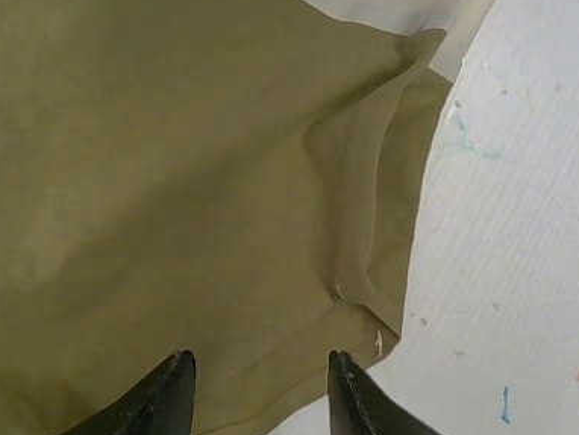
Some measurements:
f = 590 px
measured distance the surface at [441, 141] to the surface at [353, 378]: 134 millimeters
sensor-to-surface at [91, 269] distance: 202 millimeters
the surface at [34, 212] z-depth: 197 millimeters
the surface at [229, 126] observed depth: 209 millimeters
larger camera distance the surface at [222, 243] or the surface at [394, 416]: The surface at [222, 243]
